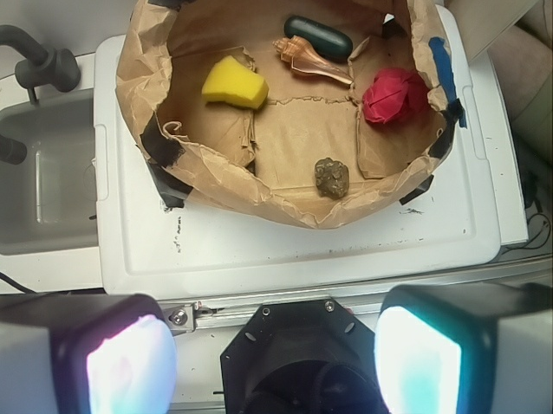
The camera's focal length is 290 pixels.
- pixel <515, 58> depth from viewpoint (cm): 39.6
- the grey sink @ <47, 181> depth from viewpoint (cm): 36.5
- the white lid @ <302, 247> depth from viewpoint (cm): 28.7
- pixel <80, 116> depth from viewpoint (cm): 34.0
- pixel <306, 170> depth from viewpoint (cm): 28.8
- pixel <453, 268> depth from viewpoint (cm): 29.1
